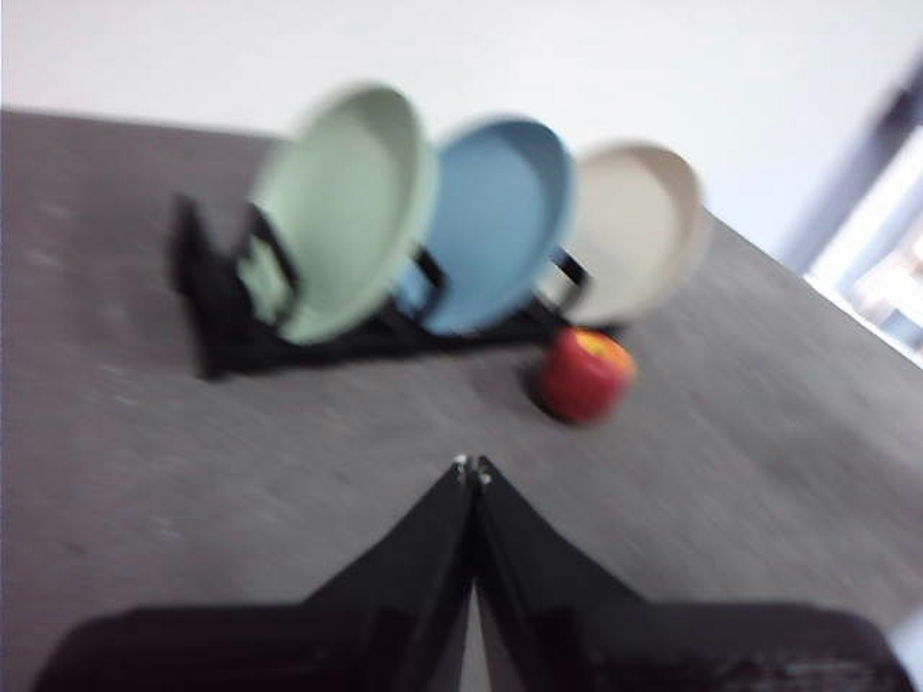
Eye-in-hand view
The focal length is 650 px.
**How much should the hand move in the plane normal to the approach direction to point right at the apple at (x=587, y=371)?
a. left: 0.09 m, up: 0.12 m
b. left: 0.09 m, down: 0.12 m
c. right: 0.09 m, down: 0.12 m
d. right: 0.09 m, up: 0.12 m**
c.

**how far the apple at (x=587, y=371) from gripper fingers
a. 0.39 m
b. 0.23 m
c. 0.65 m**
a.

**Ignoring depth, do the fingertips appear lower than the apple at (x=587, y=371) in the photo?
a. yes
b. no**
a.

